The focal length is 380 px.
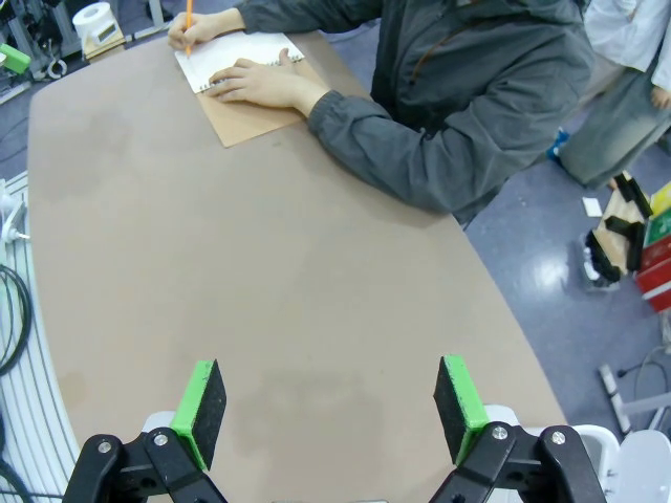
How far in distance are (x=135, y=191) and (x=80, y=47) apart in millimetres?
1993

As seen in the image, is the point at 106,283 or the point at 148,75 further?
the point at 148,75

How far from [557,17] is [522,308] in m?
1.350

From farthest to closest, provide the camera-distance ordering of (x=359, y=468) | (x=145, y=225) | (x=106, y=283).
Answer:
(x=145, y=225) > (x=106, y=283) > (x=359, y=468)

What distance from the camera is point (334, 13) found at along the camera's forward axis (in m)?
0.633

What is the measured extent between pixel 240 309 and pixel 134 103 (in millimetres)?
411

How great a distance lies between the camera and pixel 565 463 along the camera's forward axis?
73 millimetres

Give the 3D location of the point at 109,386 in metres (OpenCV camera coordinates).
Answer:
(-0.273, 0.149, 0.387)

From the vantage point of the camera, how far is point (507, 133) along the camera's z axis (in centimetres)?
43.4

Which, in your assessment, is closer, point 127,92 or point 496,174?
point 496,174

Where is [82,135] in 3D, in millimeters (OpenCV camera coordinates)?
(-421, -211, 511)

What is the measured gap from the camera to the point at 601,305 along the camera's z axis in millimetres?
1563

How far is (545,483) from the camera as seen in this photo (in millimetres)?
80

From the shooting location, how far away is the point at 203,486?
7.5 centimetres

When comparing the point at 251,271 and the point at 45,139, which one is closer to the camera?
the point at 251,271

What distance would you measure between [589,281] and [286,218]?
62.80 inches

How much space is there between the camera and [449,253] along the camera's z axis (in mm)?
515

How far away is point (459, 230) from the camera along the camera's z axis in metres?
0.533

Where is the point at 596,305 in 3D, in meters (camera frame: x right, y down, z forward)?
(1.281, 0.211, 1.560)

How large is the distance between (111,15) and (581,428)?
212.6 centimetres

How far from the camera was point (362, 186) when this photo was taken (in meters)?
0.536

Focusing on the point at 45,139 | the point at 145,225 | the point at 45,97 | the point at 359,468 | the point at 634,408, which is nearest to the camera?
the point at 359,468

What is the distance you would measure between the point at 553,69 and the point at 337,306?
42.1cm
